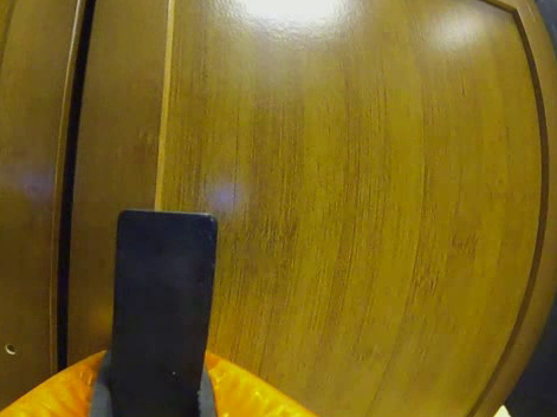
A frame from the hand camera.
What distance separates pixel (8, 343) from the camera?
Roughly 12.1cm.
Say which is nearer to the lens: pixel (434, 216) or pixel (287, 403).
Pixel (287, 403).
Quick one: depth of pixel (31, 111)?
Roughly 12.2cm.
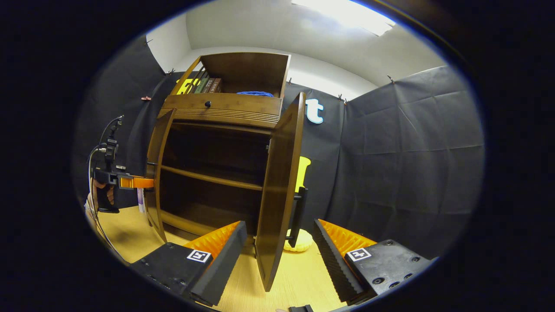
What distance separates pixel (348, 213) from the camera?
Roughly 87.6cm.
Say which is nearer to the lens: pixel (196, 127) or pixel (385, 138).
Pixel (196, 127).
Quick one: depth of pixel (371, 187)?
Roughly 74.9cm.
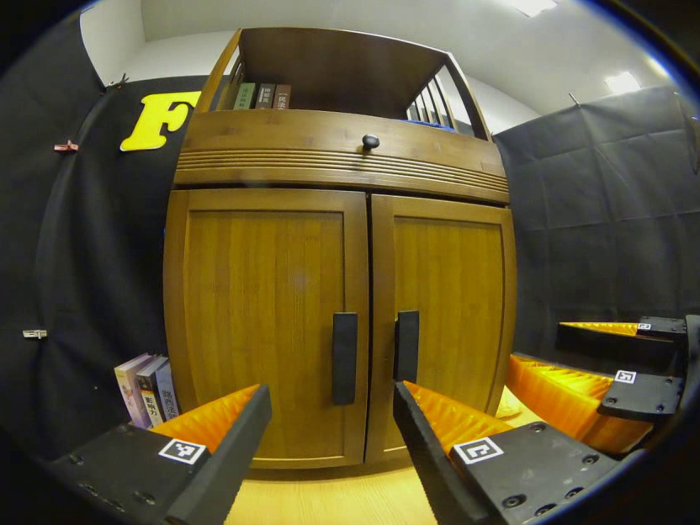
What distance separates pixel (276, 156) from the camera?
Roughly 34.5cm.
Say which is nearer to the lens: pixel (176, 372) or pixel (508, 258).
Pixel (176, 372).
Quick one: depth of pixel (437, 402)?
Roughly 12.0cm.
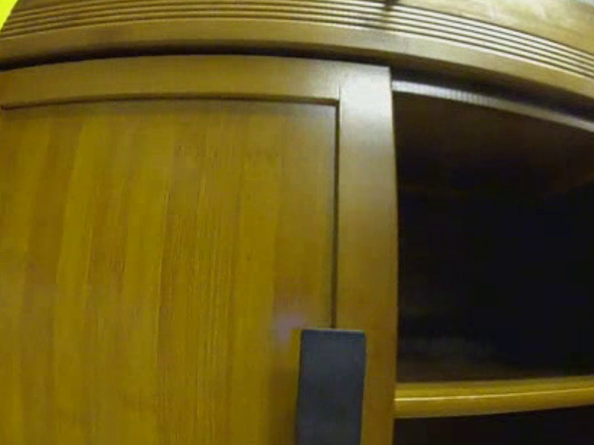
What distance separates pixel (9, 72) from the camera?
Roughly 25.3cm.
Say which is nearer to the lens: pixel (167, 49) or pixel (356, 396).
Pixel (356, 396).
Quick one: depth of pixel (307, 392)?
Roughly 19.6cm.
